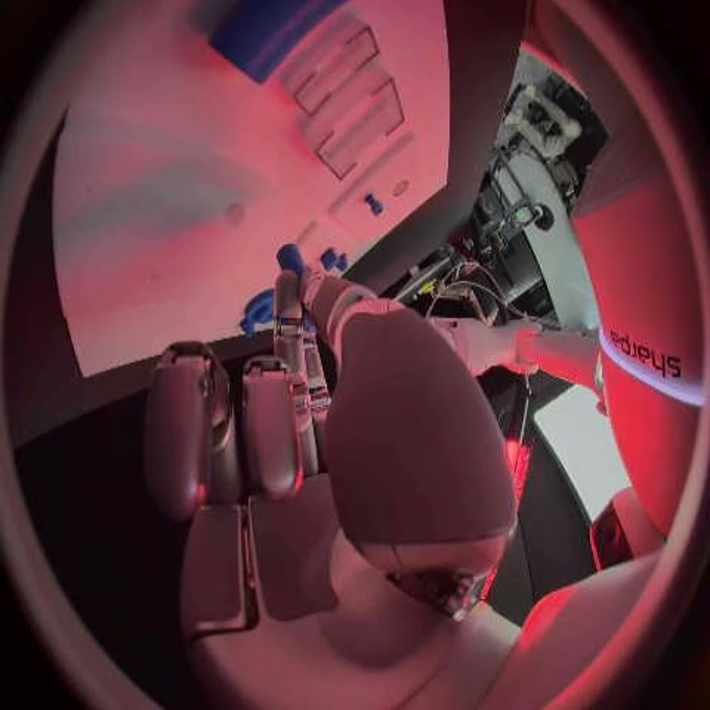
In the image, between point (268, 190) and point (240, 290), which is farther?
point (240, 290)

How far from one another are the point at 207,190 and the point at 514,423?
75.7 cm

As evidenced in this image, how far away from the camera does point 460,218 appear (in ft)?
1.501

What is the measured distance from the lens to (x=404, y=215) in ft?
0.965

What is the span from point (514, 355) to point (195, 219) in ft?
2.017

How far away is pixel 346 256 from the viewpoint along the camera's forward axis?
0.306m

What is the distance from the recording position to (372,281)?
520mm

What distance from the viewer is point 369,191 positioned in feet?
0.629

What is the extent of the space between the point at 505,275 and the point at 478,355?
109.9 centimetres

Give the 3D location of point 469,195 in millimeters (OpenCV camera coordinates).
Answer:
(281, -297, 359)

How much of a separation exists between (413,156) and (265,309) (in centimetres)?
24.8

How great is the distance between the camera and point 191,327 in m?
0.199

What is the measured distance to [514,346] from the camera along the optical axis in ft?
1.316

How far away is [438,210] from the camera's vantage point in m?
0.348

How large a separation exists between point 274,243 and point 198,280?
82 millimetres

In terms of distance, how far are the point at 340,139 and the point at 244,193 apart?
0.250ft

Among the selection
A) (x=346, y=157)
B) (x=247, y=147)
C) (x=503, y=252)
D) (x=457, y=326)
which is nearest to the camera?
(x=247, y=147)

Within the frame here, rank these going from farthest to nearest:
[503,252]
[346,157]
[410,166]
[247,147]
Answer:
[503,252]
[410,166]
[346,157]
[247,147]

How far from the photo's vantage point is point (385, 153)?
155 mm

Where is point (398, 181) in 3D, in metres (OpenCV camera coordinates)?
(0.059, -0.167, 0.200)

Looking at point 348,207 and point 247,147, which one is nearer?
point 247,147

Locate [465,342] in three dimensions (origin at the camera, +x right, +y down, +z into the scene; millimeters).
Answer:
(245, -20, 379)

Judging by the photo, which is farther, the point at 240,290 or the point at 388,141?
the point at 240,290
